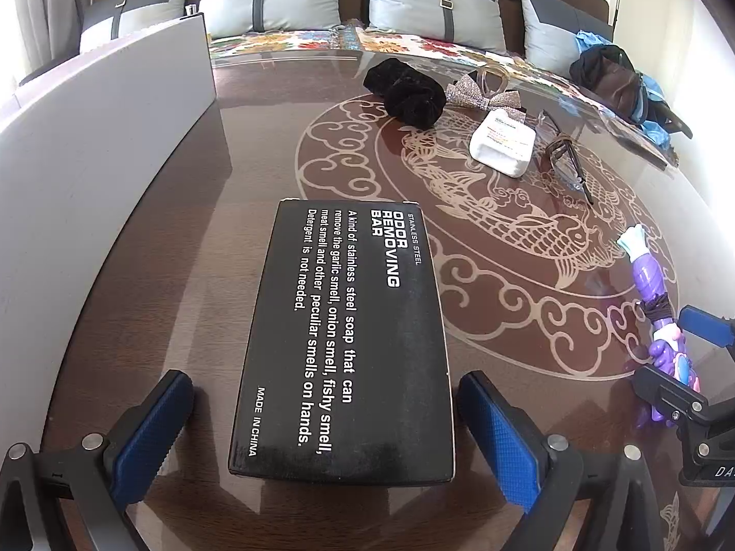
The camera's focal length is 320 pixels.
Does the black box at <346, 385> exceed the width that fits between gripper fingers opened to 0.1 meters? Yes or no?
No
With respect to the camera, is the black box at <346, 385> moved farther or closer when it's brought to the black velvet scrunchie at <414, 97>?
farther
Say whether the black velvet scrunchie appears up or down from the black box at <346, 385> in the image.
up
